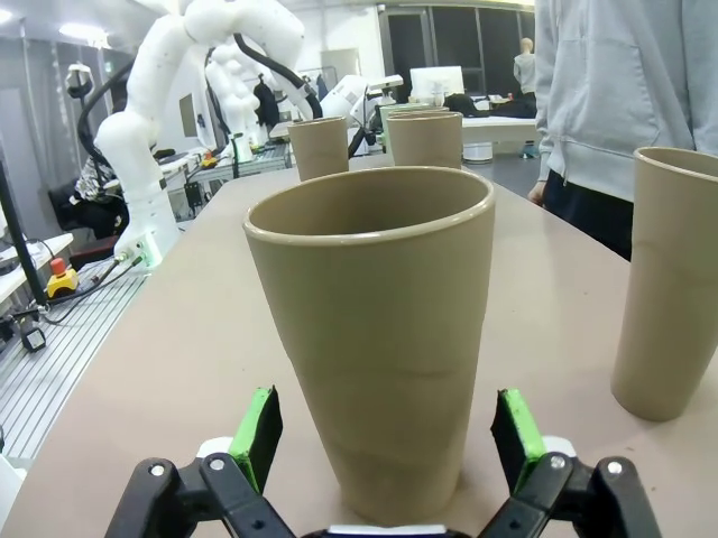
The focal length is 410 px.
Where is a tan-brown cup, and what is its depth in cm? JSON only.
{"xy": [373, 258], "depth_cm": 10.7}
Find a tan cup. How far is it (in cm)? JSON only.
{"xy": [669, 336], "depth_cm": 18.2}
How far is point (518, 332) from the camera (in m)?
0.32
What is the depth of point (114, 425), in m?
0.27
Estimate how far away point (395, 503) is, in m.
0.17
